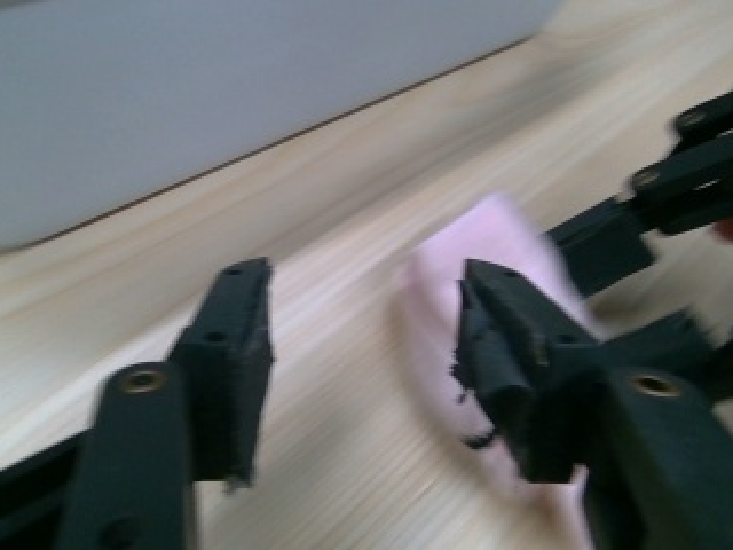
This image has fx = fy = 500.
What distance separates point (296, 344) from the camera? (in cm) Roughly is fine. Just the number. -> 14
Distance from point (319, 489) to point (640, 468)? (in cm) Roughly is fine. Just the number. -> 8
What's the depth to point (214, 516)? (in cm) Roughly is fine. Just the number. -> 11
Answer this for the image: point (619, 175) closer to the camera than point (150, 101)? Return a boolean. -> false
Which one is deeper in the image, point (404, 477) or point (640, 468)? -> point (404, 477)
For this image, determine the depth of point (319, 489). (in cm) Roughly is fine. Just the number. -> 12
